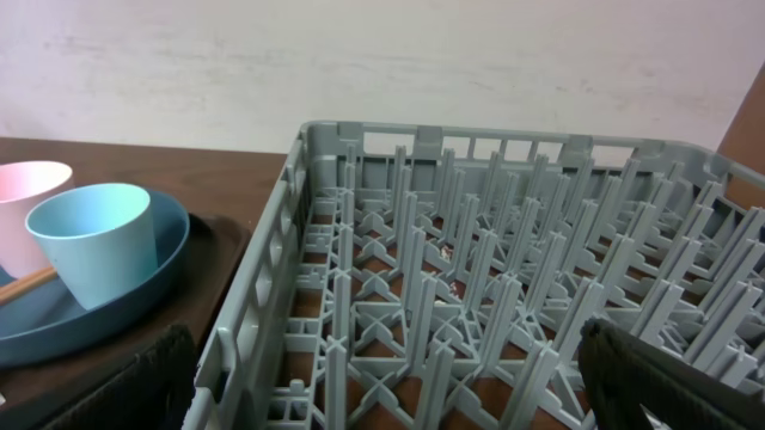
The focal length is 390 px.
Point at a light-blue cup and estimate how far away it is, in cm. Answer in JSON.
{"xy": [108, 268], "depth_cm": 27.6}
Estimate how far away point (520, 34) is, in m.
0.521
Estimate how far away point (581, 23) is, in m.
0.514
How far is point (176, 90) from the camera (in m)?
0.563
